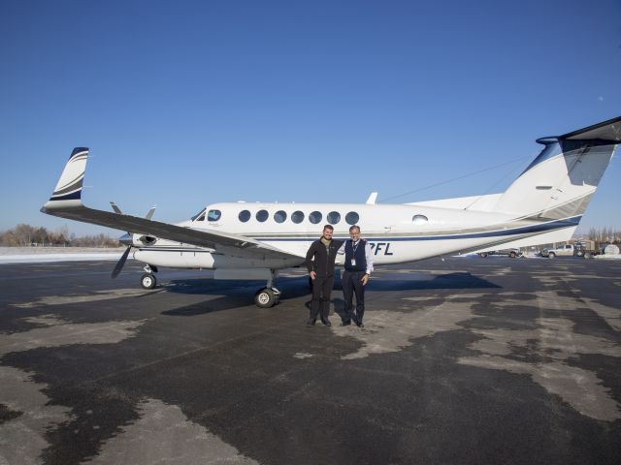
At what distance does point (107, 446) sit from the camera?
3293mm

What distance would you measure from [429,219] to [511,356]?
20.9ft

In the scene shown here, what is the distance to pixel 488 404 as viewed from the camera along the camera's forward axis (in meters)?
4.21

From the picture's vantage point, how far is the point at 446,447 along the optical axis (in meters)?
3.31

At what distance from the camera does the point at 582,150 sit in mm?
11094

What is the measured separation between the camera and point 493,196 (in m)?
12.7

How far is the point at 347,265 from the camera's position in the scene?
8242mm

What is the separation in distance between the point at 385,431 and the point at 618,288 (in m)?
16.5

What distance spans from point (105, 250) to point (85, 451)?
75.9 meters

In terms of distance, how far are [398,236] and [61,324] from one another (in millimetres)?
8973

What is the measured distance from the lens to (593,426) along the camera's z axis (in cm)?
366

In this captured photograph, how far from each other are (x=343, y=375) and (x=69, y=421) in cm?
310

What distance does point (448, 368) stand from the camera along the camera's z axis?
17.9 ft

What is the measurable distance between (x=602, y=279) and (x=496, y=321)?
14573 millimetres

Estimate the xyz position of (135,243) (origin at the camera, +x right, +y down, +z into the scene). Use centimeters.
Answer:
(-565, 36, 1248)

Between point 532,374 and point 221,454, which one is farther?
point 532,374

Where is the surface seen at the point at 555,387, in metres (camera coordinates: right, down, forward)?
(2.98, 1.90, 4.71)

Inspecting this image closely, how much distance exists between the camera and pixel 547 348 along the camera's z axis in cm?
652

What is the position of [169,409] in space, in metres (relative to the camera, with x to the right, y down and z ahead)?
(-1.48, 1.86, 4.05)

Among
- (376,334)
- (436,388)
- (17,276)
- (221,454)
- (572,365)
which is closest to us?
(221,454)

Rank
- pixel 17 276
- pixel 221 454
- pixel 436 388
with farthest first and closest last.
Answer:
pixel 17 276 > pixel 436 388 > pixel 221 454

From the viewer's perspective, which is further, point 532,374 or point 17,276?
point 17,276

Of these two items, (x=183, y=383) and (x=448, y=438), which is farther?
(x=183, y=383)
